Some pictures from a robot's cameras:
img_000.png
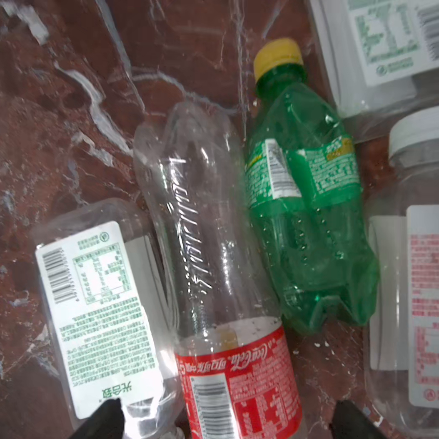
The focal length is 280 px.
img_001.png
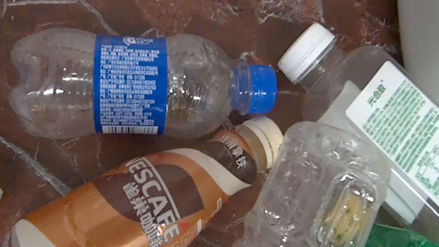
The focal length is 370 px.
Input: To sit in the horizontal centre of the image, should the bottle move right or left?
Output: right
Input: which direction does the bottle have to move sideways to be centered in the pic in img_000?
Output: left
